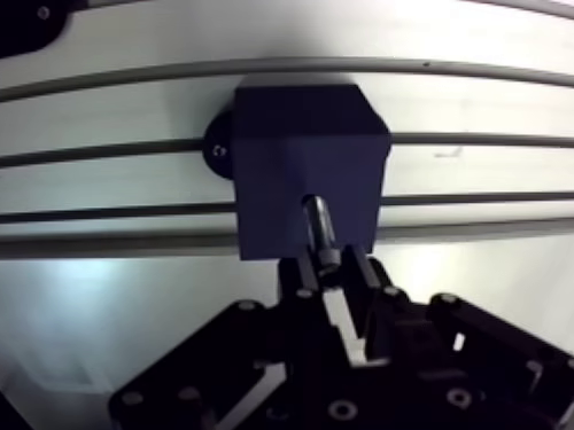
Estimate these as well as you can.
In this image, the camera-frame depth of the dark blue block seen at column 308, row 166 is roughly 20.9cm.
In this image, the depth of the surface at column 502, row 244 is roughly 33.4cm.
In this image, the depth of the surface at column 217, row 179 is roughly 29.0cm.
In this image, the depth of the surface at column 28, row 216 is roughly 29.8cm.
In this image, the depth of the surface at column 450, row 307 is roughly 12.9cm.
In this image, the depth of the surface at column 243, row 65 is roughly 25.1cm.
